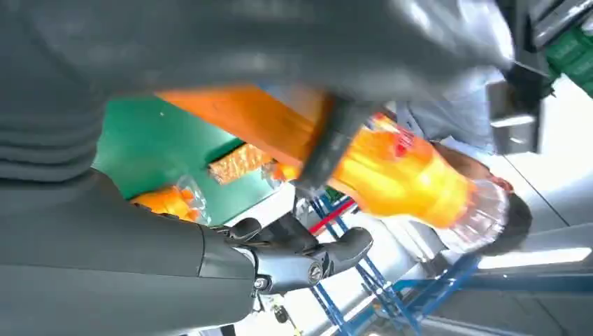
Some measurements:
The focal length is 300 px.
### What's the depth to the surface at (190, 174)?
20.2 inches

